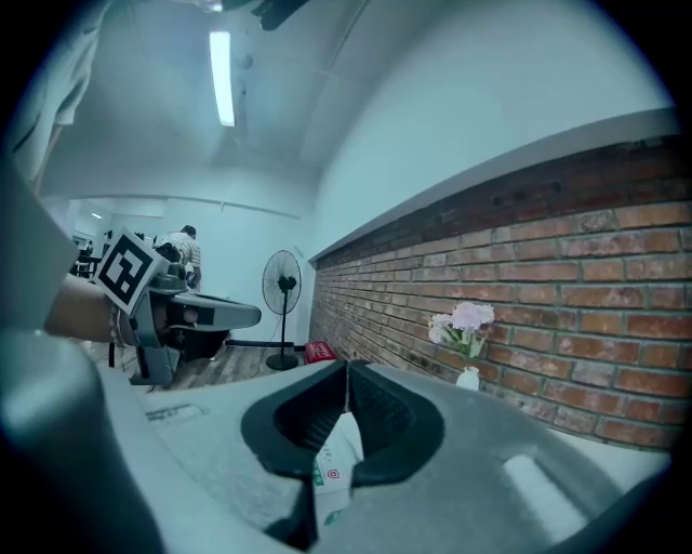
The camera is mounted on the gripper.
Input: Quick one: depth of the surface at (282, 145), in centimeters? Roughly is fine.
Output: Looks like 213 centimeters.
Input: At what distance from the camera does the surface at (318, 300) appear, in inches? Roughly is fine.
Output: Its depth is about 86 inches.
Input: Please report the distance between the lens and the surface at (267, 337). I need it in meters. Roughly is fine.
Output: Close to 2.29 meters.
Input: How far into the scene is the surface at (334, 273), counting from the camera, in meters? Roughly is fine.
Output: 1.72 meters.
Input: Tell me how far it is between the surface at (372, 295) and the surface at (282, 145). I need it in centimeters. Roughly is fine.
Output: About 281 centimeters.
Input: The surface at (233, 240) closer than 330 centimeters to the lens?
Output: yes
